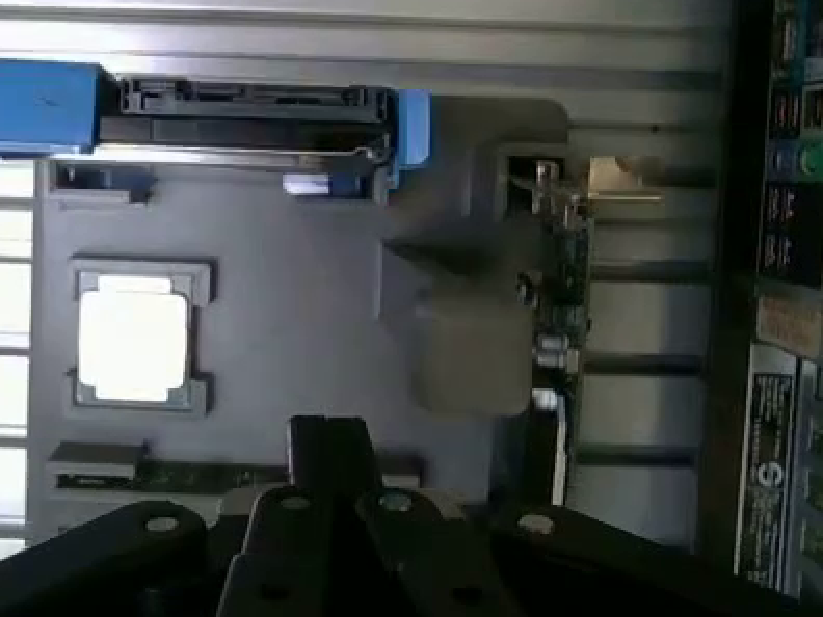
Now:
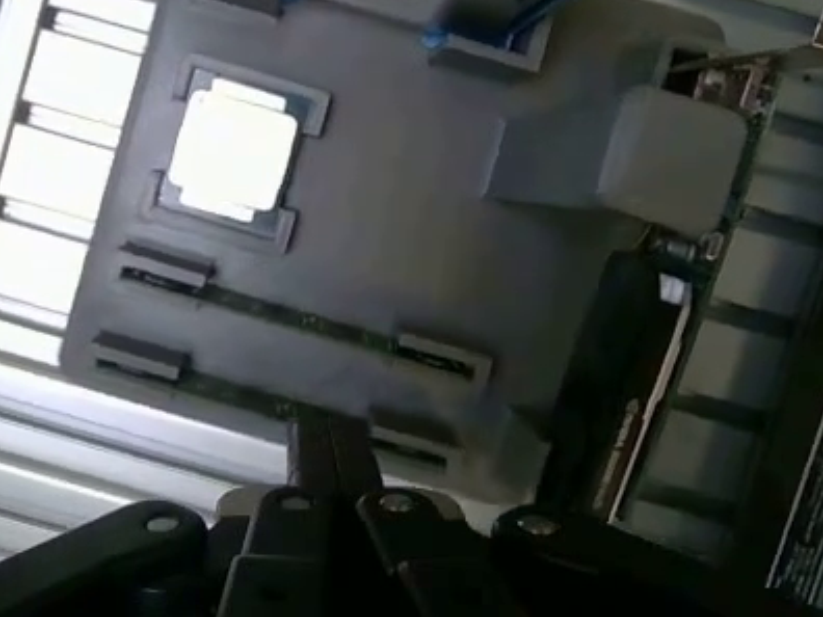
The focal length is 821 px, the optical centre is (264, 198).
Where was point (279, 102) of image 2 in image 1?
[164, 285]
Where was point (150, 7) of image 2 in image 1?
[28, 216]
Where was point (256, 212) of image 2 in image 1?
[169, 391]
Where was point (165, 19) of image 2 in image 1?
[43, 228]
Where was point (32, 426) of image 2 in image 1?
out of view
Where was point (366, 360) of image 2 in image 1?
hidden
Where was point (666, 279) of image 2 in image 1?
[540, 393]
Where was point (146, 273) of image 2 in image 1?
[80, 476]
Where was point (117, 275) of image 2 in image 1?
[54, 485]
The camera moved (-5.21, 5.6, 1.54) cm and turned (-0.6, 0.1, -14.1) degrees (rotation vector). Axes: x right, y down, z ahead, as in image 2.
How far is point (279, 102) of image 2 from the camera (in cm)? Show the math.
Same point in image 1: (164, 285)
Lens distortion: small
Corrected for the turn = (164, 285) rotated by (0.6, -0.1, 14.1) degrees = (146, 249)
Disparity in y = 249 - 102 = 147 px
Pixels from centre = 249 - 198 = 51 px
Depth = (focal length * move down - pixels from centre * move ahead) / disparity = (821 * 5.6 - 51 * 1.54) / 147 = (4597.6 - 78.54) / 147 = 4519.06 / 147 = 30.7 cm
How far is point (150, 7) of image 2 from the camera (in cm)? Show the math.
Same point in image 1: (28, 216)
Lens distortion: small
Corrected for the turn = (28, 216) rotated by (0.6, -0.1, 14.1) degrees = (30, 149)
Disparity in y = 149 - 7 = 142 px
Pixels from centre = 149 - 198 = -49 px
Depth = (focal length * move down - pixels from centre * move ahead) / disparity = (821 * 5.6 - (-49) * 1.54) / 142 = (4597.6 - (-75.46)) / 142 = 4673.06 / 142 = 32.9 cm
